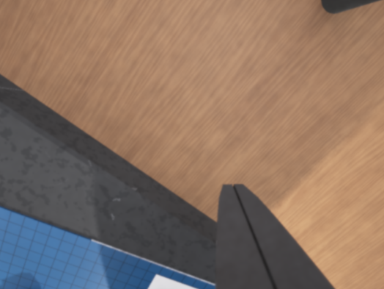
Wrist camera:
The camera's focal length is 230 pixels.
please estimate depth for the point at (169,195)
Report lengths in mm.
Around 159 mm.

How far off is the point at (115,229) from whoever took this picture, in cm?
Maybe 14.3 cm.

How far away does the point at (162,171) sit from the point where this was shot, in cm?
It's roughly 83.8 cm from the lens.

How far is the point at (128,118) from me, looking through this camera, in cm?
Roughly 76.9 cm.

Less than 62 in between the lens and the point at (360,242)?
Yes.

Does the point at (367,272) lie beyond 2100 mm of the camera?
No.

